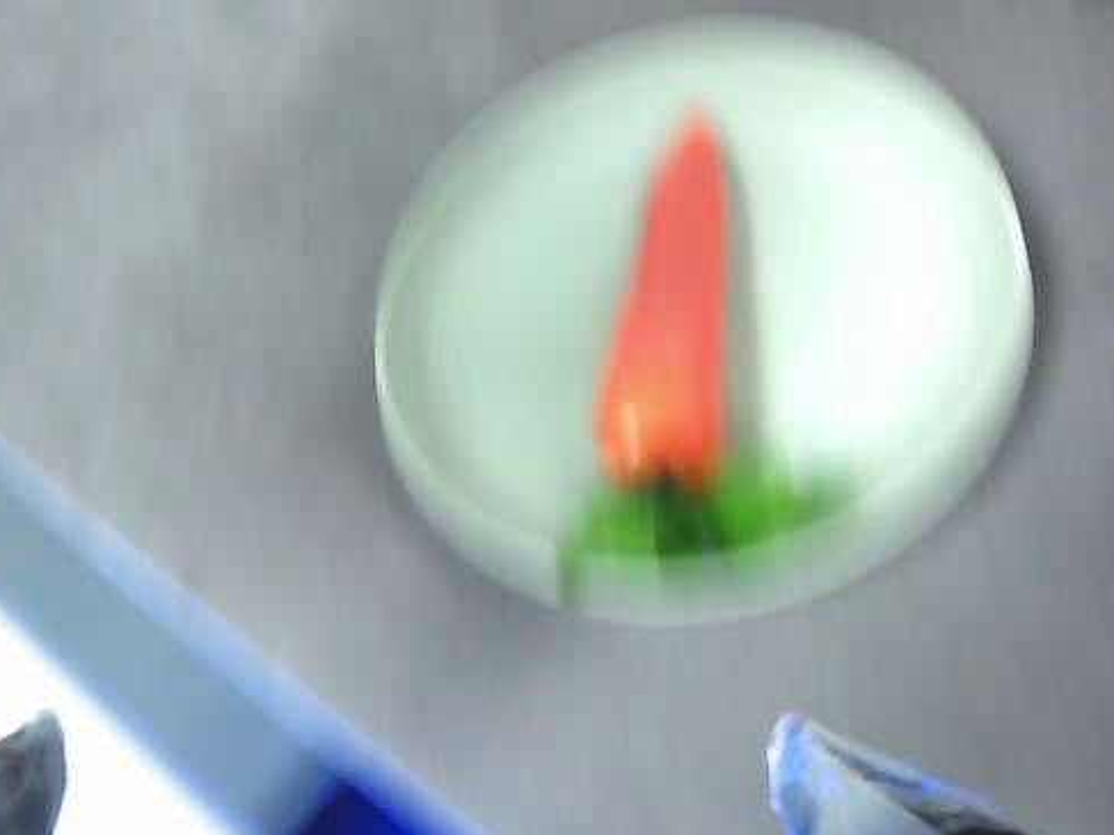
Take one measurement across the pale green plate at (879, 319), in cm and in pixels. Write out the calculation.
Real span ≈ 20.2 cm
Edge pixels: (376, 351), (1030, 286)
Span in pixels = sqrt((1030 - 376)^2 + (351 - 286)^2) = 657 px
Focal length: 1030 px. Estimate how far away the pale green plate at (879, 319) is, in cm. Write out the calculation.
Distance = focal length * real span / span in pixels = 1030 * 20.2 / 657 = 31.7 cm
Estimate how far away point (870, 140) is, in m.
0.340
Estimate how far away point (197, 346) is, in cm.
41.4
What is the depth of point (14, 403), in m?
0.436
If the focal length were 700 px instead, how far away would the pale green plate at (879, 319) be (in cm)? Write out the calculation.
Distance = focal length * real span / span in pixels = 700 * 20.2 / 657 = 21.5 cm
